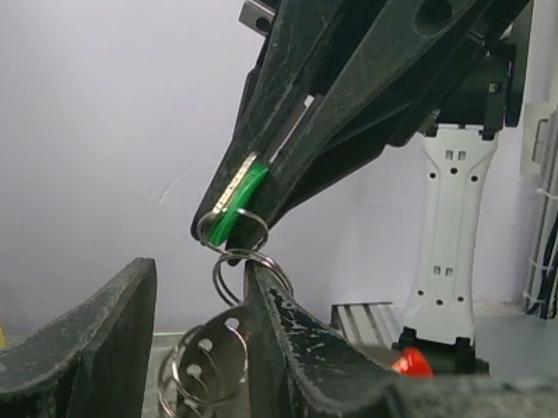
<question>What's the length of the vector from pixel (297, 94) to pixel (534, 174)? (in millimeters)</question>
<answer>748 mm</answer>
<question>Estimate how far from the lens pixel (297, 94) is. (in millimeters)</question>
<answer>141 mm</answer>
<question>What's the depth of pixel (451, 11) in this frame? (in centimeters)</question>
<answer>13.7 cm</answer>
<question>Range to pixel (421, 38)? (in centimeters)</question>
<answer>13.7 cm</answer>
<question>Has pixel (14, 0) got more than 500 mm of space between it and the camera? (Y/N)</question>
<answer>Y</answer>
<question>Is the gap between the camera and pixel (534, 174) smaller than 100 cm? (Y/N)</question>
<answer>Y</answer>
